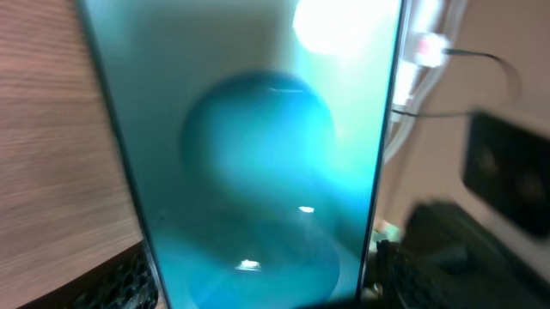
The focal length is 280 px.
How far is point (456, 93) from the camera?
766 mm

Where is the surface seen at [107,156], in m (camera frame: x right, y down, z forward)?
(-0.093, 0.001, 0.154)

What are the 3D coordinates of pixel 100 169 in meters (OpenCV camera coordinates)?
(-0.097, 0.008, 0.154)

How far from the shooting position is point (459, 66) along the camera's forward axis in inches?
29.72

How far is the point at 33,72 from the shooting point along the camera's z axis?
11.7 cm

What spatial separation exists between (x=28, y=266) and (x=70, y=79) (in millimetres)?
100

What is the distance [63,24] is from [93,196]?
8.9 centimetres

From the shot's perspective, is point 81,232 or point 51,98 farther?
point 81,232

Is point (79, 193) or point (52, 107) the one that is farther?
point (79, 193)

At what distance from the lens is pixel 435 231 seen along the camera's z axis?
131mm

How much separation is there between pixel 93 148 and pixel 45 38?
0.181 ft

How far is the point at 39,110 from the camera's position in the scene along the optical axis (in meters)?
0.124

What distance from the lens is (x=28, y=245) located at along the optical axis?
140mm

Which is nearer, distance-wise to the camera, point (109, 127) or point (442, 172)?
point (109, 127)

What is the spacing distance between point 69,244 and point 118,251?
3.2 cm

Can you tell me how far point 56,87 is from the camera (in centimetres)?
12.5

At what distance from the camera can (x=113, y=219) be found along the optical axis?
0.171 meters
